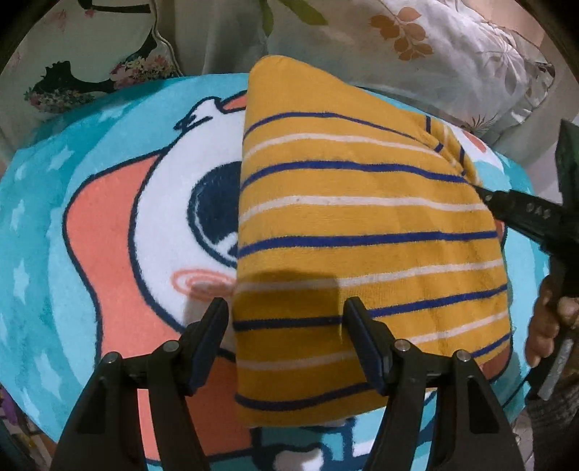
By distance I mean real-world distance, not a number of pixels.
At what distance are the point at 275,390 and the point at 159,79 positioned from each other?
386 mm

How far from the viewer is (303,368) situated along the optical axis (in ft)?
0.308

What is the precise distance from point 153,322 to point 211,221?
3.34 inches

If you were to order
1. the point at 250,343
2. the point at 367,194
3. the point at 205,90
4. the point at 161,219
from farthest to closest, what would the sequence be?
the point at 205,90 > the point at 161,219 > the point at 367,194 > the point at 250,343

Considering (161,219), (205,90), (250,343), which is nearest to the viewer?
(250,343)

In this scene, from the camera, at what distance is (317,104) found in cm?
14.6

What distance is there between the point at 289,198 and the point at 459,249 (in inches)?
4.98

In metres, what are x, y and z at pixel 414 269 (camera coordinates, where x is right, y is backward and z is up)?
(0.077, -0.116, -0.016)

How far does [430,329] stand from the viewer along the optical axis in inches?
4.21

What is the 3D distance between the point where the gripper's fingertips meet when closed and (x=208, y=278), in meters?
0.055

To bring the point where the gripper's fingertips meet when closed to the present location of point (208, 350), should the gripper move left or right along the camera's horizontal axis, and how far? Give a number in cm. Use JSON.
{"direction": "left", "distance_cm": 3.2}

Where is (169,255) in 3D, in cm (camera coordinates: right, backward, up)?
(-8.4, -14.4, -1.0)

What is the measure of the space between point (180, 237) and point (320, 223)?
3.99 inches

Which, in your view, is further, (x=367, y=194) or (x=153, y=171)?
(x=153, y=171)

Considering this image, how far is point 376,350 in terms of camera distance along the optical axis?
0.070 meters

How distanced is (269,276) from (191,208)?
0.091 metres

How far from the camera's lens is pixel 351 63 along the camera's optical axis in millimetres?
204

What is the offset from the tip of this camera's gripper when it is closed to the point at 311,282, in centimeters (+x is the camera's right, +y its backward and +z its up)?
(1.2, 2.3, 1.5)

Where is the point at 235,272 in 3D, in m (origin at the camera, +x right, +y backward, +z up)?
(-0.035, -0.147, -0.021)

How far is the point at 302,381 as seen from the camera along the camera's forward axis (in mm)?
92

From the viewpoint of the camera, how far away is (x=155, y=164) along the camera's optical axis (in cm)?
16.7

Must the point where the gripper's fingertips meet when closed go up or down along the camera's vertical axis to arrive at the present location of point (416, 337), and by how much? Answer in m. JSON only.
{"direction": "down", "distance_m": 0.021}

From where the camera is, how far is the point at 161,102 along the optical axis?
0.198 metres

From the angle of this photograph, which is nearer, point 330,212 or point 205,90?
point 330,212

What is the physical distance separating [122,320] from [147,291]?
33mm

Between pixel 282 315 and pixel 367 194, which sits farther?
pixel 367 194

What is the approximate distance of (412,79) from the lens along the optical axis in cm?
19.8
